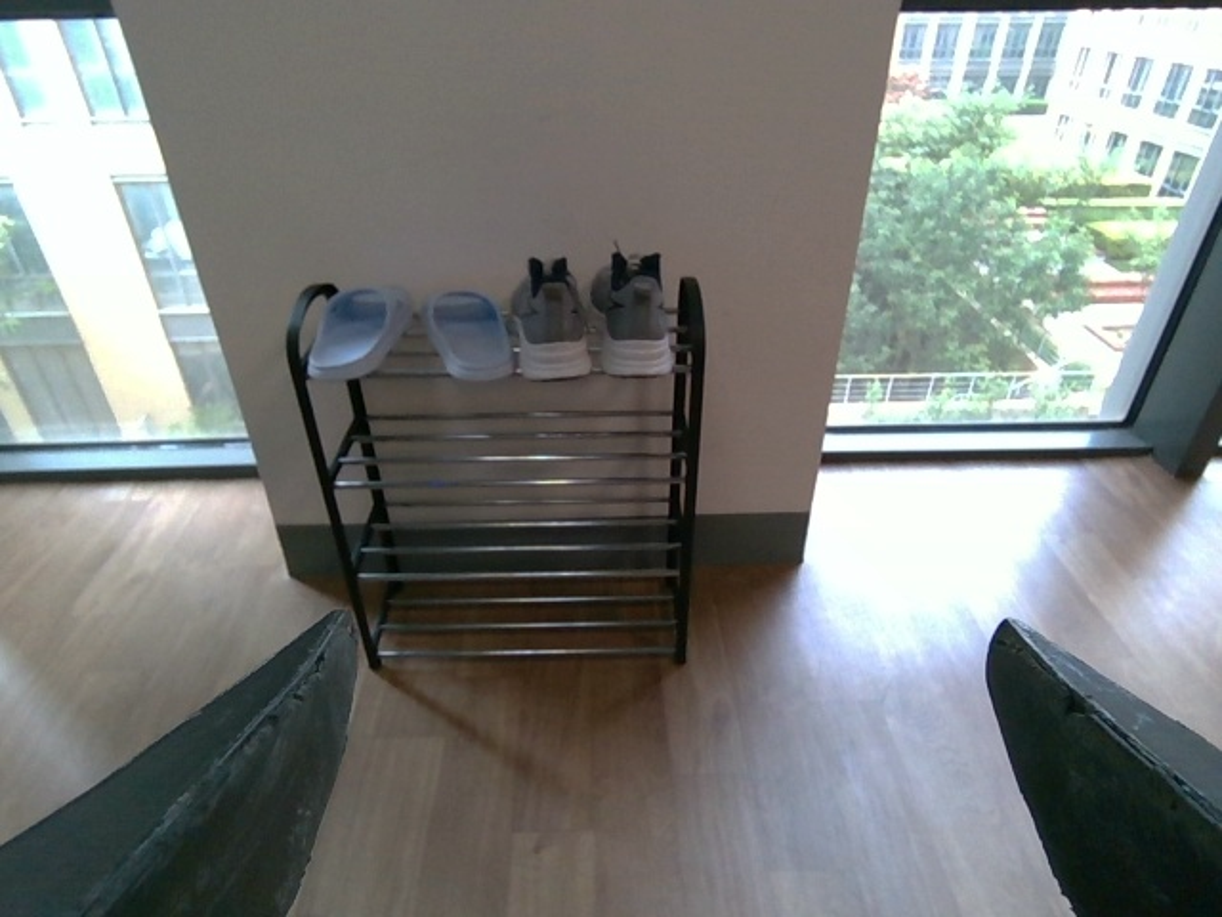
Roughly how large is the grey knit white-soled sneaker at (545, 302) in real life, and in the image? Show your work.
Real size: about 14.9 cm
Endpoints: (539, 261), (557, 376)
Size in the image = sqrt((557 - 539)^2 + (376 - 261)^2) = 116 px
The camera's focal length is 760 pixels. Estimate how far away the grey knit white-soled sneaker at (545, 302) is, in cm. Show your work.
Distance = focal length * real size / size in the image = 760 * 14.9 / 116 = 97.6 cm
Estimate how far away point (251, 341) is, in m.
1.080
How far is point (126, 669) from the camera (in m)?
1.120
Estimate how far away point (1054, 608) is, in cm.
123.8
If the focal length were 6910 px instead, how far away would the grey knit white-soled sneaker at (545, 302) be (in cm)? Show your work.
Distance = focal length * real size / size in the image = 6910 * 14.9 / 116 = 887.6 cm
